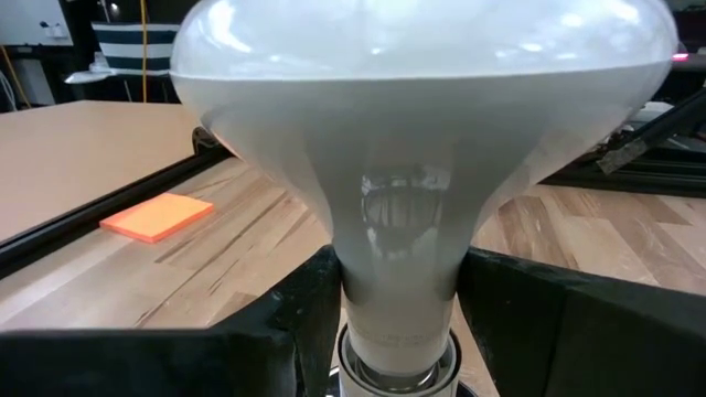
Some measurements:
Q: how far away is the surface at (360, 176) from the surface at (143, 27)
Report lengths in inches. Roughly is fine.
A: Around 93 in.
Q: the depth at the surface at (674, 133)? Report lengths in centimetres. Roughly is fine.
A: Around 39 cm.
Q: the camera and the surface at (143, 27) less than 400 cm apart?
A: Yes.
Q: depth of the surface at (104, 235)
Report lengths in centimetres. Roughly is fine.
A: Around 34 cm.
